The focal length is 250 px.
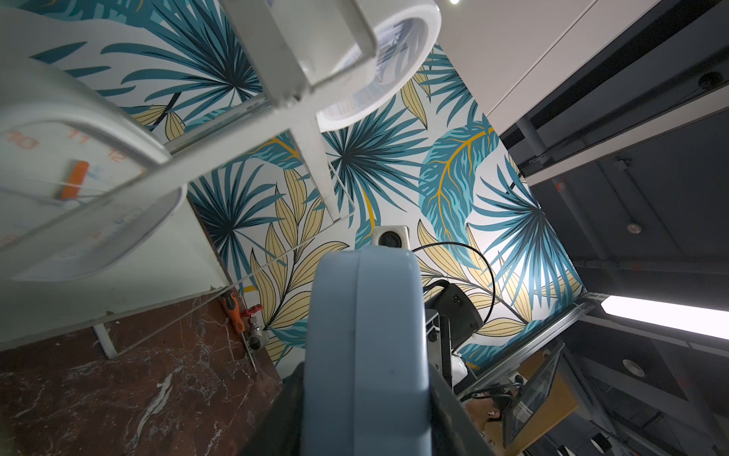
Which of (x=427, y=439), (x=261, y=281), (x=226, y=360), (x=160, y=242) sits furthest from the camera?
(x=261, y=281)

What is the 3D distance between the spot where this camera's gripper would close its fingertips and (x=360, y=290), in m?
0.031

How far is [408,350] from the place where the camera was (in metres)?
0.079

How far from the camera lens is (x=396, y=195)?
814 millimetres

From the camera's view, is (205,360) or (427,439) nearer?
(427,439)

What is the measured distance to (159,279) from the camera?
0.229 meters

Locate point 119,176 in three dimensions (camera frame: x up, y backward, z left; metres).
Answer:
(0.025, -0.136, 0.131)

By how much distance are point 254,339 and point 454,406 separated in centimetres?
66.2

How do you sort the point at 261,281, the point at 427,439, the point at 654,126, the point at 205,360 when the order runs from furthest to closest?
the point at 654,126 → the point at 261,281 → the point at 205,360 → the point at 427,439

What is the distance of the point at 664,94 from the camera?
1727 mm

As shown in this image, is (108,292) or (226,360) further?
(226,360)

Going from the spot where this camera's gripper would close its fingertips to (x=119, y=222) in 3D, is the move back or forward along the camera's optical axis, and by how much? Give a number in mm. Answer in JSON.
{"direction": "forward", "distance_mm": 59}

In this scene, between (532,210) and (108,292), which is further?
(532,210)

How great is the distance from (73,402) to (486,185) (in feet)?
3.116

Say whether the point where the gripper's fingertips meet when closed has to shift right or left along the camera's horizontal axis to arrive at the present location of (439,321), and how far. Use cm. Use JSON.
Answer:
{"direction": "right", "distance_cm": 6.3}

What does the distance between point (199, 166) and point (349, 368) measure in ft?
0.235

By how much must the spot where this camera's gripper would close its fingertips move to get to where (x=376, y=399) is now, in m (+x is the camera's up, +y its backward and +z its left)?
(0.003, 0.020, -0.003)

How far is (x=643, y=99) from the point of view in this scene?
1.830 meters

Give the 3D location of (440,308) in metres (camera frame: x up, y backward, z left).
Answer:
(-0.087, -0.290, -0.087)

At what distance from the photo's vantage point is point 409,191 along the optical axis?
2.678 feet

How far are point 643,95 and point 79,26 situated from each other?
9.495 ft

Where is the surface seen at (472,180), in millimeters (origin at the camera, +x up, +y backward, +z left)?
(142, -829, -354)

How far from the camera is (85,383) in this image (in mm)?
284

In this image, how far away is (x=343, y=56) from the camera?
11.0 centimetres

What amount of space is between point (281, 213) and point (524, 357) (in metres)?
0.851

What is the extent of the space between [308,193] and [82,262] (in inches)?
26.00

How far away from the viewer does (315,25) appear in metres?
0.109
